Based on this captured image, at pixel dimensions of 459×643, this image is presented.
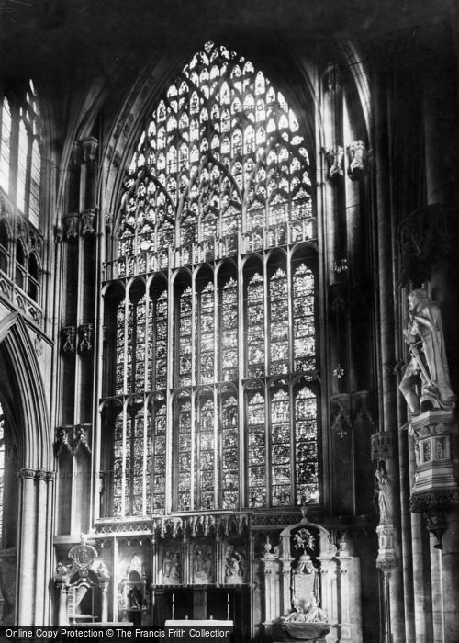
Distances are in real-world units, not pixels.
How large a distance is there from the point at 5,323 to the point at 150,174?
6734 mm

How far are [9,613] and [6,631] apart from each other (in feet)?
36.8

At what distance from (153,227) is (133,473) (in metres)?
7.03

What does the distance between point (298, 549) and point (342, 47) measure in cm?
1253

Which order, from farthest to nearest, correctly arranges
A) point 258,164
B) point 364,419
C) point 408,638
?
point 258,164
point 364,419
point 408,638

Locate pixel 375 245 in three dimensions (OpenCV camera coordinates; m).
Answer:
(3.40, -1.76, 21.80)

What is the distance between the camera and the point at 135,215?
27109mm

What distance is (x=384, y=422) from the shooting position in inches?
727

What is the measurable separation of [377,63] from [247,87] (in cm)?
1075

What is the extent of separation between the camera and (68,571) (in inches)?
918

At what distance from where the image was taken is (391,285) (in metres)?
17.6

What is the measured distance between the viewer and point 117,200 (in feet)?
89.4

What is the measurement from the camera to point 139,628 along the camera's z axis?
15508mm

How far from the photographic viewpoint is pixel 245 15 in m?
22.2

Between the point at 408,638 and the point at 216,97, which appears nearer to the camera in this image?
the point at 408,638

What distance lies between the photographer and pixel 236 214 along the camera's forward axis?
25.7 meters

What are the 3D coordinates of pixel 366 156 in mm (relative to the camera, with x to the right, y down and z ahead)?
(3383, -4061, 23141)

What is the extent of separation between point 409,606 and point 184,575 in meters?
8.11

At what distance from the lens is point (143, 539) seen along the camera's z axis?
2338 centimetres

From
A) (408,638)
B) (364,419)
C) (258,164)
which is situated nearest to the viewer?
(408,638)

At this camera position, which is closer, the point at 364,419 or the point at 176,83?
the point at 364,419

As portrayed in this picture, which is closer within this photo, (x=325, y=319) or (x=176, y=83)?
(x=325, y=319)

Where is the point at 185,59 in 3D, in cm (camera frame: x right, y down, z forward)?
(-128, -770, 2758)
